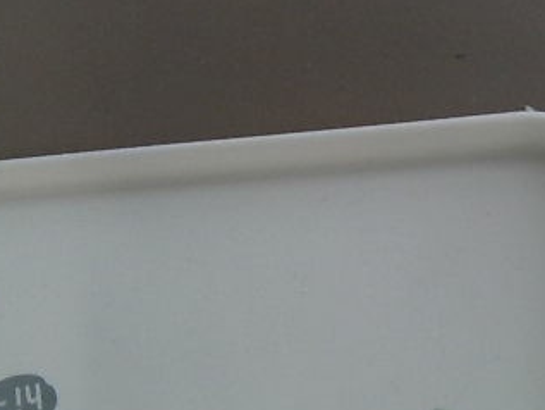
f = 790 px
Along the viewing direction, how far away is the surface at column 116, row 198?
A. 530 mm B. 280 mm
B.
Along the viewing direction, how far away is the surface at column 282, row 207?
A. 259 mm B. 556 mm
A.
Along the viewing direction, how far away is the surface at column 277, row 90?
A. 270 mm B. 586 mm
A.
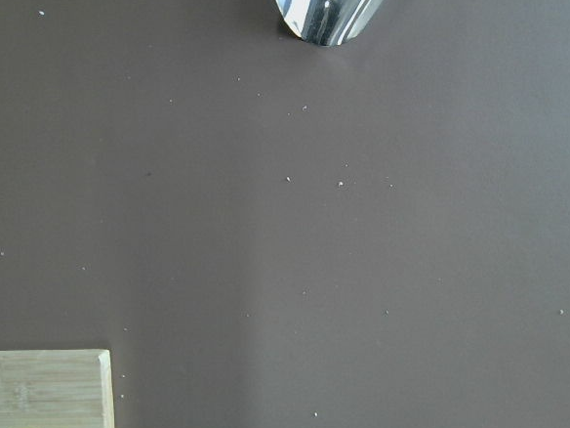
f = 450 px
Along the viewing direction, how far away is the surface at column 486, row 27?
A. 214 mm B. 329 mm C. 140 mm
B.
Along the viewing direction, how far away is the surface at column 255, row 21?
A. 338 mm B. 550 mm C. 208 mm D. 896 mm
A.
Along the viewing direction, how far away is the surface at column 278, row 408?
A. 750 mm B. 354 mm
B.
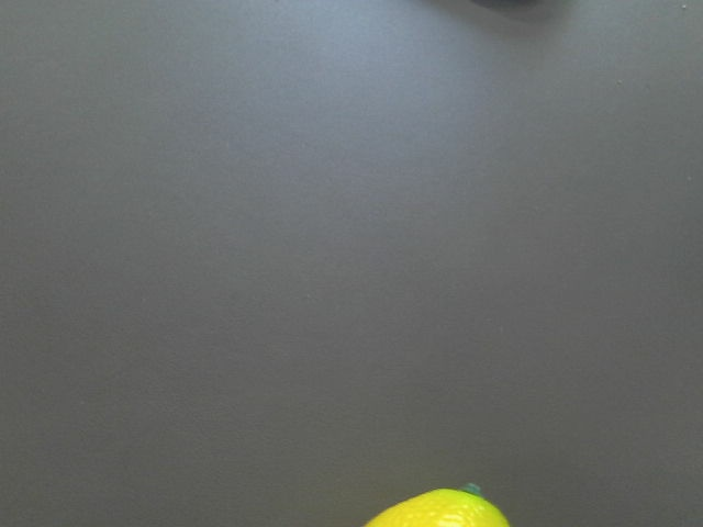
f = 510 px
Along the viewing direction, how far away is the surface at column 536, row 199?
A. 168 mm B. 245 mm
B.
Along the viewing direction, how far away is the surface at column 358, row 203?
A. 122 mm B. 233 mm
B.
Along the viewing direction, how far away is the surface at column 12, row 380?
A. 107 mm B. 62 mm C. 184 mm
C.
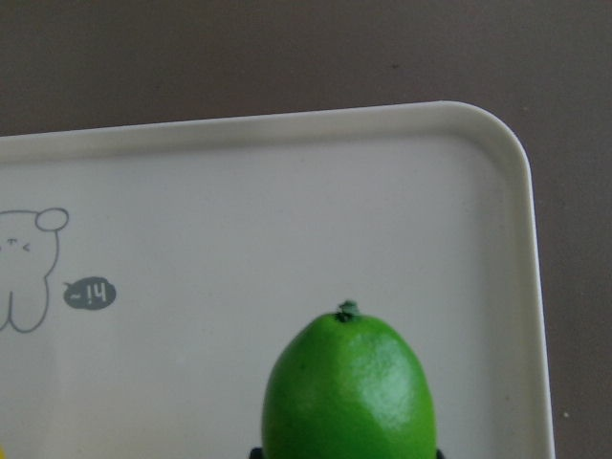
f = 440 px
Along the viewing direction, how far away is the surface at column 438, row 100?
A. 364 mm B. 115 mm C. 204 mm
C.
Along the viewing direction, how far away is the surface at column 186, row 82?
A. 657 mm B. 134 mm C. 387 mm D. 228 mm
D.
Along the viewing direction, how far away is the surface at column 387, row 59?
A. 370 mm B. 211 mm C. 121 mm
B.
